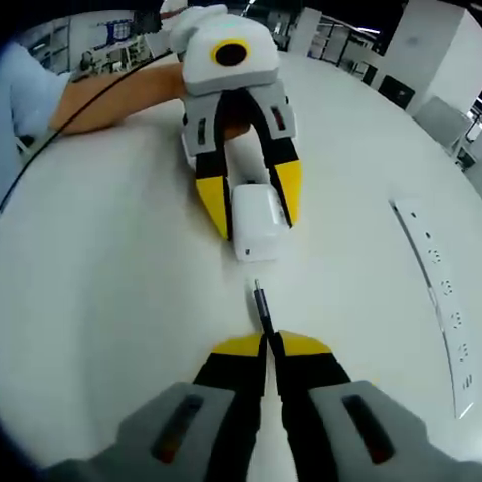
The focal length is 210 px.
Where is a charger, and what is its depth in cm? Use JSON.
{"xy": [257, 223], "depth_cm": 14.0}
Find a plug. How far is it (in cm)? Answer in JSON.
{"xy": [260, 299], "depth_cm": 13.4}
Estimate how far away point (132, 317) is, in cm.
11.6
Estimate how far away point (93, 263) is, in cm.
12.7
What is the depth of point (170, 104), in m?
0.287
